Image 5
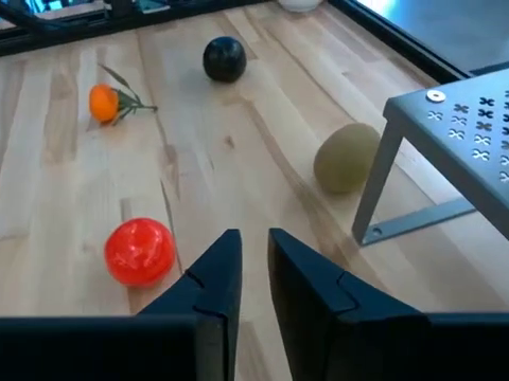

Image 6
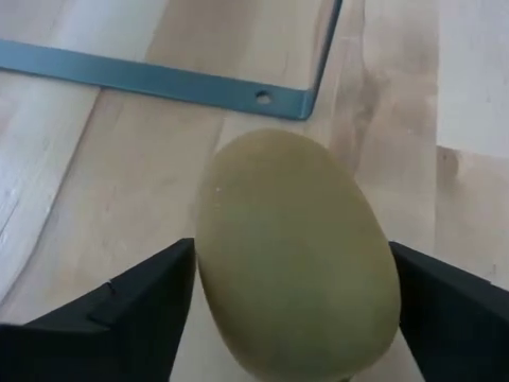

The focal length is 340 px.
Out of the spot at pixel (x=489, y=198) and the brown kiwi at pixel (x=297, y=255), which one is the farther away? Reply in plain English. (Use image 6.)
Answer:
The spot at pixel (x=489, y=198).
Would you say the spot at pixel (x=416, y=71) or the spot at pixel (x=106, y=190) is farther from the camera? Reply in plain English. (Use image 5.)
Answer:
Farther: the spot at pixel (x=416, y=71)
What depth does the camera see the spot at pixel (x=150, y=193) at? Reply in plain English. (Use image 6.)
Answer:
About 13.1 cm.
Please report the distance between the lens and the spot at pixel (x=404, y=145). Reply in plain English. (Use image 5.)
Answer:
About 37.1 cm.
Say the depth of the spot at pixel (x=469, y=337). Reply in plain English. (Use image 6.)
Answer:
Its depth is about 6.8 cm.
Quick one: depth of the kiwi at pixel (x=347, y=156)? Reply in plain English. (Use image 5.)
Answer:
About 30.6 cm.
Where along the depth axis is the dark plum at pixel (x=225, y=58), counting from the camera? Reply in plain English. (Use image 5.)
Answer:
About 43.9 cm from the camera.
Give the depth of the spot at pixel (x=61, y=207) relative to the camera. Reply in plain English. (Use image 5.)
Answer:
About 33.0 cm from the camera.
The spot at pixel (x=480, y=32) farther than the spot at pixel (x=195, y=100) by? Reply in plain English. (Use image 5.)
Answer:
181.9 cm farther.
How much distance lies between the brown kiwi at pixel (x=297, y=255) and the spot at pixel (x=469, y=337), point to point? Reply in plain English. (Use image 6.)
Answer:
I get 3.8 cm.
